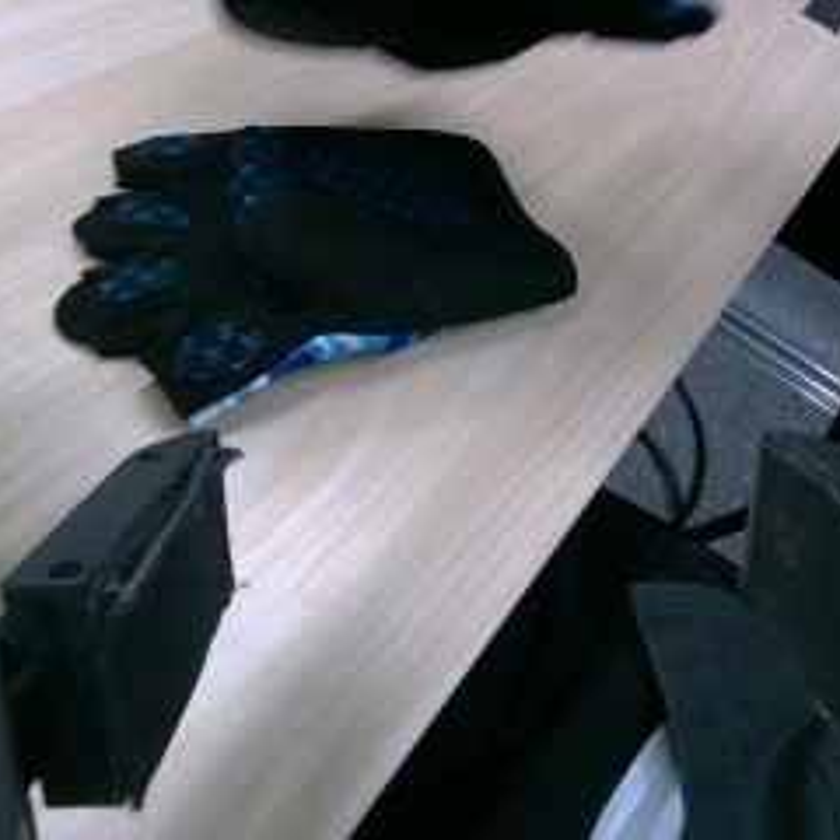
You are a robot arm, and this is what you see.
Please, the length of the glove seen at 295,246? 129 millimeters
